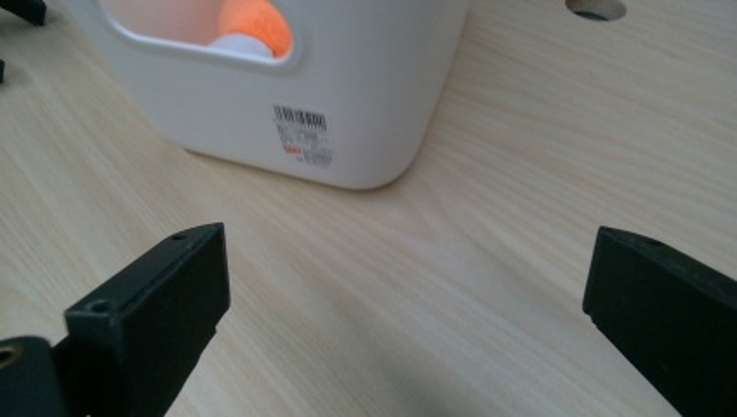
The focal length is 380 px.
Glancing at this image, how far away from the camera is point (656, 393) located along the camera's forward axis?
0.156 metres

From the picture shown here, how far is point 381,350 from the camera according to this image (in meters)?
0.169

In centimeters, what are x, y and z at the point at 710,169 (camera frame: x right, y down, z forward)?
(20.0, -2.3, 21.9)

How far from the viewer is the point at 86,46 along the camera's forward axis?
1.034ft

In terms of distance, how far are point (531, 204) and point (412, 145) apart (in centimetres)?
7.5

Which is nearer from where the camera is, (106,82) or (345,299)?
(345,299)

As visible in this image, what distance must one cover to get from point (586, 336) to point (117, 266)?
23.4 centimetres

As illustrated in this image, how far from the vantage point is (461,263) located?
7.54 inches

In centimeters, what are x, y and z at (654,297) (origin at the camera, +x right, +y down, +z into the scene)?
(5.6, 1.7, 7.2)

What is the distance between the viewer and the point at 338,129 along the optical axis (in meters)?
0.169

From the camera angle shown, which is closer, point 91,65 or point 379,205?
point 379,205

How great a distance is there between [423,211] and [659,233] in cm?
12.4

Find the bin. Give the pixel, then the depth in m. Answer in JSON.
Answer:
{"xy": [365, 96], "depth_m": 0.155}

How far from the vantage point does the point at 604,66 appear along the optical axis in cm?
27.4

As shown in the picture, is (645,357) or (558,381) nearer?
(645,357)

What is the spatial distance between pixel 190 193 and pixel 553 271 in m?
0.205

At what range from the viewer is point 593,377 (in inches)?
6.28

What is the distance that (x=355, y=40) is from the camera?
0.443ft
